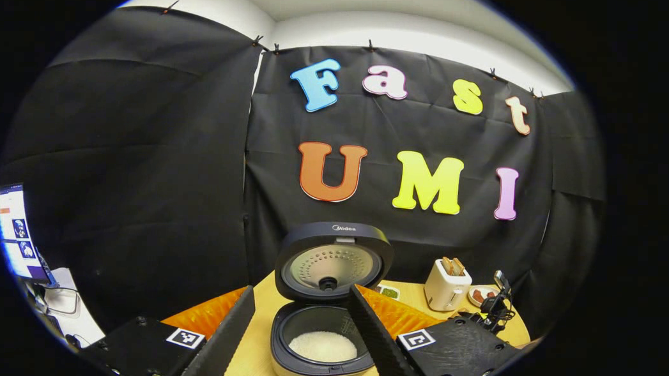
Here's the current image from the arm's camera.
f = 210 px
What's the distance from my viewpoint to point column 376, row 112?
A) 139.7 cm
B) 223.4 cm
C) 87.4 cm
C)

How far from the camera would you say point column 193, row 254 is?
A) 26.5 cm
B) 42.1 cm
C) 66.7 cm
D) 16.7 cm
C)

Which of point column 316, row 296 and point column 183, row 302 is at the greater distance from the camera?
A) point column 316, row 296
B) point column 183, row 302
B)

Who is nearer to the camera, point column 169, row 103 or point column 312, row 341?
A) point column 169, row 103
B) point column 312, row 341
B)

What's the distance from my viewpoint to point column 379, row 287?
A) 36.3 cm
B) 69.2 cm
C) 132.0 cm
D) 251.8 cm
B)

Give the 3D distance separating point column 183, row 302 and point column 379, row 287.
A) 126.7 cm
B) 42.0 cm
C) 87.7 cm
D) 60.6 cm
C)

